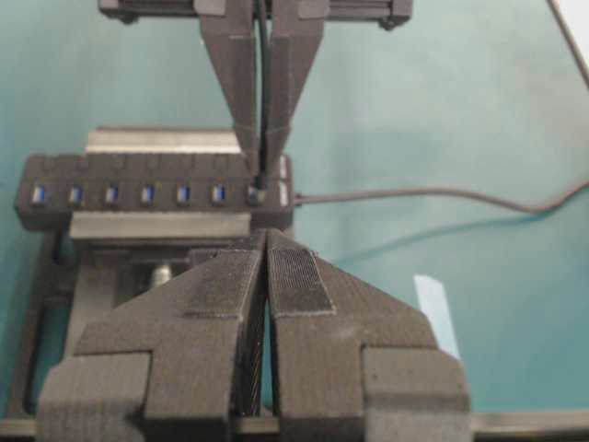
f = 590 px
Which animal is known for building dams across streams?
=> The beaver
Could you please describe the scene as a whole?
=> A black USB hub with a row of blue ports is held in a metal fixture on a teal surface, with a cable running from its end towards the right. Dark gripper fingers extend from the bottom of the view, and another pair of dark fingers reaches down from the top to the right end of the hub, with a dark cable between them. A pale strip lies on the surface to the right.
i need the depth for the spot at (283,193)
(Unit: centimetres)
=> 36cm
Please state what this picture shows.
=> The picture shows a dark gripper in front of a black USB hub that is held in a metal fixture on a teal surface.
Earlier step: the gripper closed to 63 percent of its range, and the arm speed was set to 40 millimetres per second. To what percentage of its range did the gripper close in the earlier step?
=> The gripper closed to 63 percent of its range.
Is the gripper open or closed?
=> Nearly or fully closed
